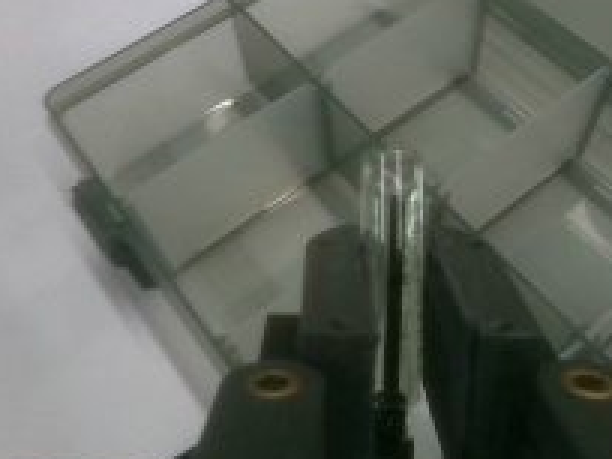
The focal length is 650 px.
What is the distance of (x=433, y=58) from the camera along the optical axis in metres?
0.208

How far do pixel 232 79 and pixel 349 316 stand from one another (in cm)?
15.8

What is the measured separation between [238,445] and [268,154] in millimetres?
136

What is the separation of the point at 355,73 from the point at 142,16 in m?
0.117

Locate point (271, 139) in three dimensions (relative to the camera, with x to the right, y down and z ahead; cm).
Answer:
(-1.0, -2.5, 18.6)

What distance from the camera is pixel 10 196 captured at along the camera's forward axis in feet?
0.738

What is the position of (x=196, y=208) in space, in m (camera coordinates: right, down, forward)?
(-0.031, -0.006, 0.185)

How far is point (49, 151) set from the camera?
0.765ft

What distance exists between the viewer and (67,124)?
192 mm

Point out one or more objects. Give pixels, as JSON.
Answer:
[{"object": "small clear tube", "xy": [394, 214]}]

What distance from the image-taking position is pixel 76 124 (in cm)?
19.4

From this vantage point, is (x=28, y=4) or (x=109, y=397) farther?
(x=28, y=4)

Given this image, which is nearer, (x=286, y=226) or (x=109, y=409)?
(x=109, y=409)

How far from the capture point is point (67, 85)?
0.187 m

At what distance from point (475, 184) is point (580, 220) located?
0.158 ft

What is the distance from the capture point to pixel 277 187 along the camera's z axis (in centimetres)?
20.4

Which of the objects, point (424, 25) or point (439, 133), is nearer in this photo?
point (424, 25)

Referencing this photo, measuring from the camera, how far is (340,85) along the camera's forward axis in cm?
18.8
